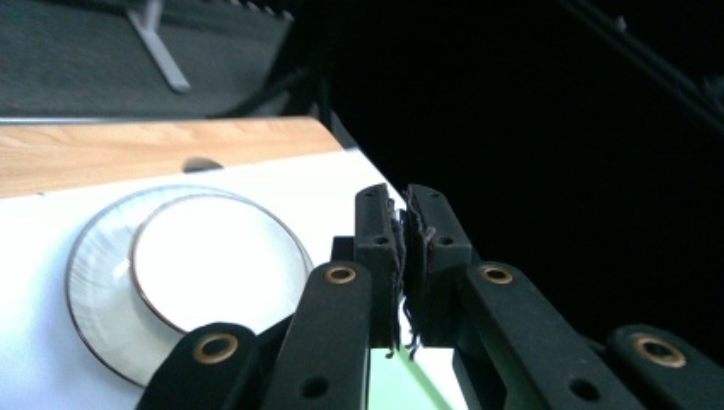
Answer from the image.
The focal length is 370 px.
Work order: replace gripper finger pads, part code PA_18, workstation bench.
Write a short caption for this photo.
Robot gripper above a white tabletop
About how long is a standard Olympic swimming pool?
50 metres
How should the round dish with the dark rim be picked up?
Gently, by its rim
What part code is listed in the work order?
The part code listed is PA_18.
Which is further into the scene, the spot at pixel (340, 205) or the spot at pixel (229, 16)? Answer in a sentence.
Between the spot at pixel (340, 205) and the spot at pixel (229, 16), the object deeper in the scene is the spot at pixel (229, 16).
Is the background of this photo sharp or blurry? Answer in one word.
Blurry
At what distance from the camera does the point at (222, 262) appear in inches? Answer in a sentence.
In camera coordinates, the point at (222, 262) has a depth of 11.2 inches.
